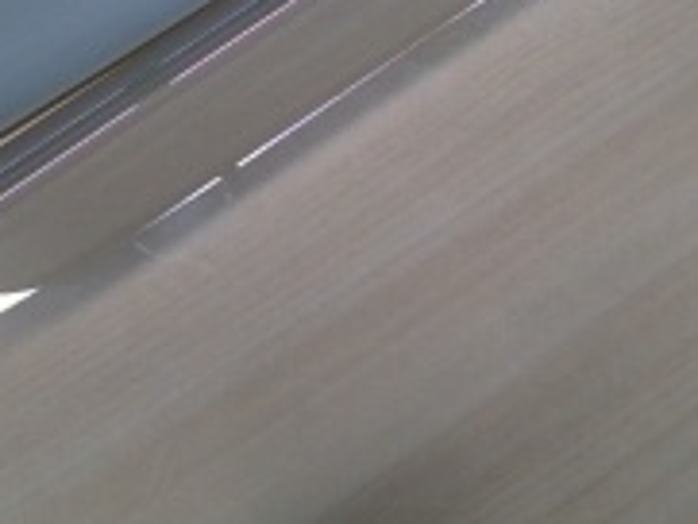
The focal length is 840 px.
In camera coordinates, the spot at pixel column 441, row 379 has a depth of 15.8 centimeters.
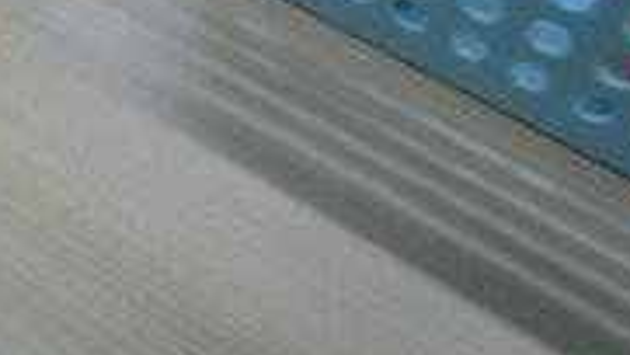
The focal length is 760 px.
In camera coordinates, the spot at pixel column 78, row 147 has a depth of 19.3 centimeters.
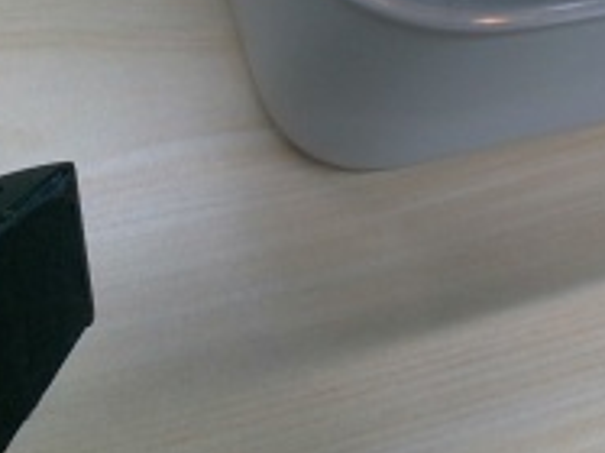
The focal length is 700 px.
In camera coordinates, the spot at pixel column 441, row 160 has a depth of 18.8 centimeters.
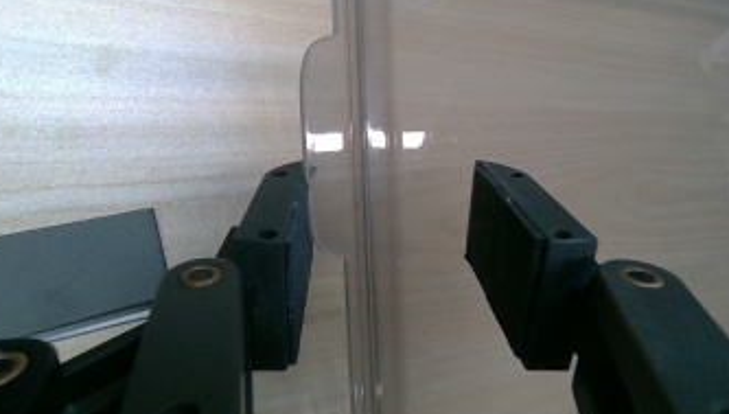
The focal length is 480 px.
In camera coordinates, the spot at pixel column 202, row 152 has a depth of 11.8 centimeters.
